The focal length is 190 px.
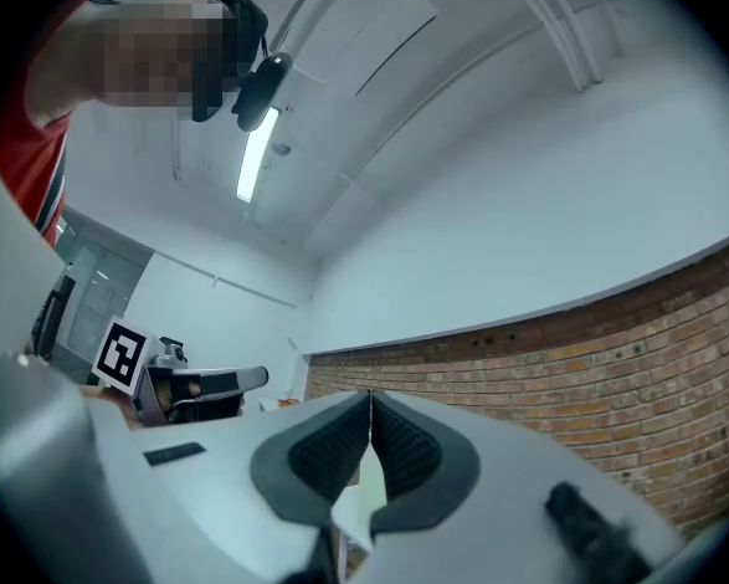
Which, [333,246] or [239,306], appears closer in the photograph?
[239,306]

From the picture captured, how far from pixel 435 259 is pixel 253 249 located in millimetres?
2762

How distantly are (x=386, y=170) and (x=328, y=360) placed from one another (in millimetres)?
2283

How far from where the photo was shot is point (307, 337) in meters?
2.566

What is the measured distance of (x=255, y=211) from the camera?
8.650 ft

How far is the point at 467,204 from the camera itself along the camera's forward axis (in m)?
1.110

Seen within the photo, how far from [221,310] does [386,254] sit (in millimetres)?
2269

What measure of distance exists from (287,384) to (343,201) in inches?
102.10

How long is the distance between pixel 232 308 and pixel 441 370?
2.627 m

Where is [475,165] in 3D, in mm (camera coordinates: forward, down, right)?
(1159, -973, 833)

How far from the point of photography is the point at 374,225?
2.151 metres

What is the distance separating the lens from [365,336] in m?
1.490

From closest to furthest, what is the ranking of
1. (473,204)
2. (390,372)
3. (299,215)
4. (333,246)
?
1. (473,204)
2. (390,372)
3. (299,215)
4. (333,246)

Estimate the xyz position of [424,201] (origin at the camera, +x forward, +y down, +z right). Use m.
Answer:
(1.525, -0.797, 0.519)

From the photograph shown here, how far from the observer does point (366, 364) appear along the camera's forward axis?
5.089ft

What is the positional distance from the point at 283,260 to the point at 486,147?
3.038 m

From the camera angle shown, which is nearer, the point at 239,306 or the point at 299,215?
the point at 239,306

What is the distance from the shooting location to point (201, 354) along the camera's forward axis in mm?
1857

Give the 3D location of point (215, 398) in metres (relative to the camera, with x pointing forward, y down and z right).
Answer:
(0.142, 0.103, -0.148)

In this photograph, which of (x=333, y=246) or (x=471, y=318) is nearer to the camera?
(x=471, y=318)

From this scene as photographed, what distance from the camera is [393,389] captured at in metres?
1.224

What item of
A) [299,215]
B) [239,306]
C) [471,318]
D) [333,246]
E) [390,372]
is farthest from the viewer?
[333,246]

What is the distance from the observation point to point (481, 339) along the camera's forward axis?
2.877ft
